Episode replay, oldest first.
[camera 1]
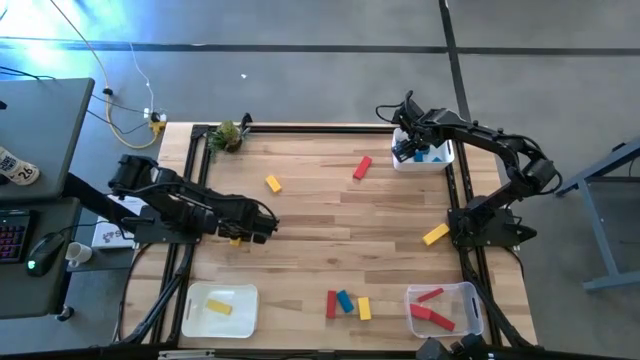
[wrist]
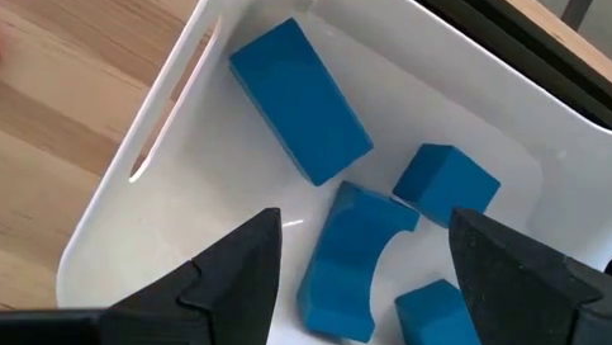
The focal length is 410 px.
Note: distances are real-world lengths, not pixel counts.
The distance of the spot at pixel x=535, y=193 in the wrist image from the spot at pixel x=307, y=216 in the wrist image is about 0.126 meters.
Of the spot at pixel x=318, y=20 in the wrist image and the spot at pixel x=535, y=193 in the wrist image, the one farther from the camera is the spot at pixel x=535, y=193 in the wrist image.
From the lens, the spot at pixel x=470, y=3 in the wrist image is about 0.186 meters away.
